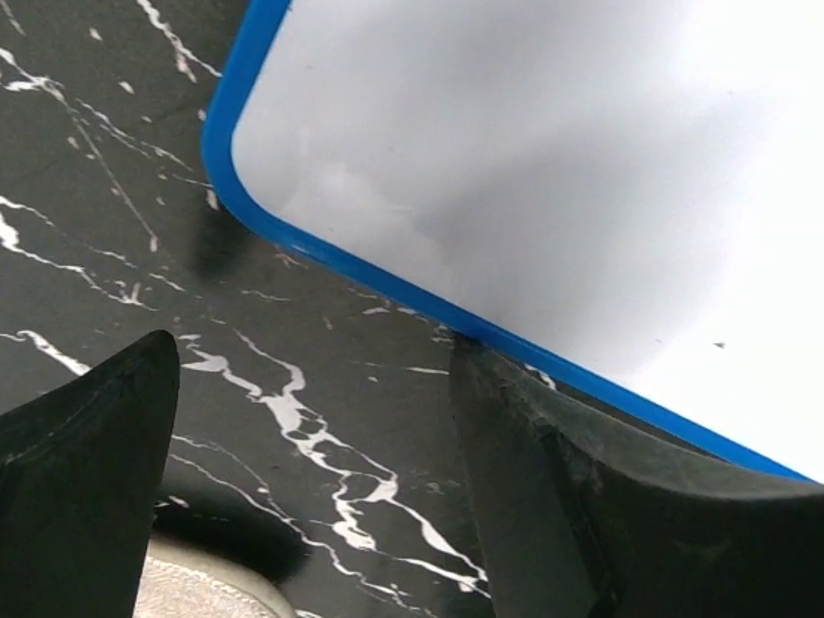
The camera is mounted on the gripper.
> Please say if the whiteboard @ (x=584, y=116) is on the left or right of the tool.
Right.
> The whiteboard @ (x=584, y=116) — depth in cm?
10.6 cm.
